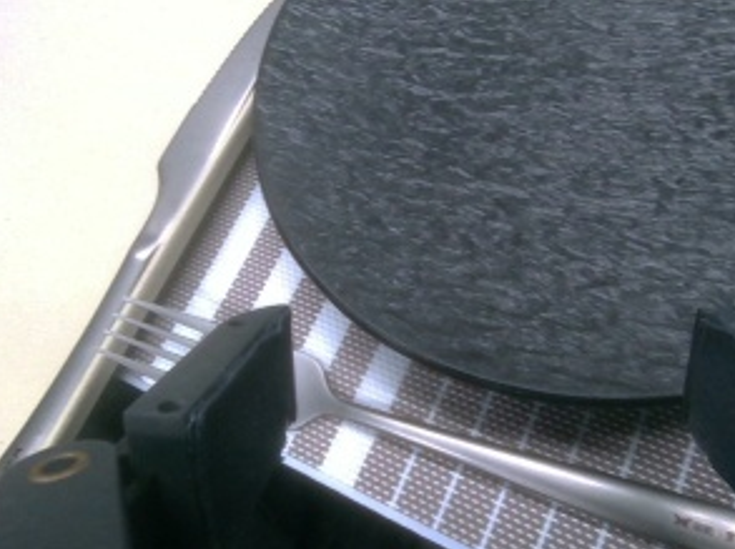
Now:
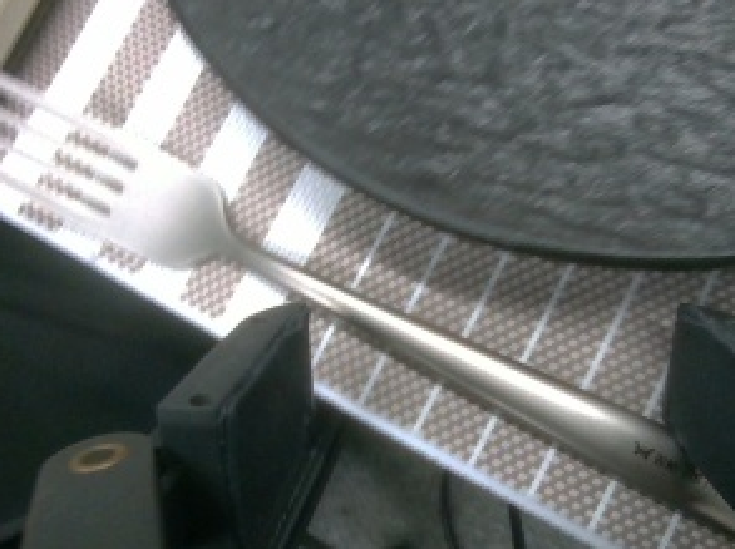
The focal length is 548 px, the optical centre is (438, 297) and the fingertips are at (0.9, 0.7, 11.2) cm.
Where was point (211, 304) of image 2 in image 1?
[318, 453]
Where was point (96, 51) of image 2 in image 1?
[224, 273]
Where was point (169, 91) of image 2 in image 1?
[276, 297]
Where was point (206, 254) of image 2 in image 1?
[312, 414]
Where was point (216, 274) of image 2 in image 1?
[320, 429]
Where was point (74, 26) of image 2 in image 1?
[209, 257]
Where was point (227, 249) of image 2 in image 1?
[330, 409]
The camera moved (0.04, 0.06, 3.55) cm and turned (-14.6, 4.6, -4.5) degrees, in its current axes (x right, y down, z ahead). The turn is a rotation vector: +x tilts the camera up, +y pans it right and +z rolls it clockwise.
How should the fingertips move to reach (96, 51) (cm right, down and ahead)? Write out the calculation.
In image 1: (224, 273)
Lens distortion: small
Corrected for the turn = (224, 273) rotated by (14.6, -4.6, 4.5) degrees = (168, 104)
Shift in x = 168 - 96 = 72 px
Pixels from centre = 168 - 438 = -270 px
Depth = (focal length * move right - pixels from centre * move ahead) / shift = (548 * 0.04 - (-270) * 3.55) / 72 = (21.92 - (-958.5)) / 72 = 980.42 / 72 = 13.6 cm
Right of the camera = (x - centre x) * depth / focal length = (96 - 438) * 13.6 / 548 = -8.5 cm
Down from the camera = (y - centre y) * depth / focal length = (51 - 297) * 13.6 / 548 = -6.1 cm
From the fingertips = (right, down, depth) - fingertips = (-8.5, -6.1, 13.6) - (0.9, 0.7, 11.2) = (-9.4, -6.8, 2.4) cm
Between the fingers? no
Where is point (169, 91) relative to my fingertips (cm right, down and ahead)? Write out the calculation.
In image 1: (276, 297)
Lens distortion: small
Corrected for the turn = (276, 297) rotated by (14.6, -4.6, 4.5) degrees = (226, 137)
Shift in x = 226 - 169 = 57 px
Pixels from centre = 226 - 438 = -212 px
Depth = (focal length * move right - pixels from centre * move ahead) / shift = (548 * 0.04 - (-212) * 3.55) / 57 = (21.92 - (-752.6)) / 57 = 774.52 / 57 = 13.6 cm
Right of the camera = (x - centre x) * depth / focal length = (169 - 438) * 13.6 / 548 = -6.7 cm
Down from the camera = (y - centre y) * depth / focal length = (91 - 297) * 13.6 / 548 = -5.1 cm
From the fingertips = (right, down, depth) - fingertips = (-6.7, -5.1, 13.6) - (0.9, 0.7, 11.2) = (-7.6, -5.8, 2.4) cm
Between the fingers? no
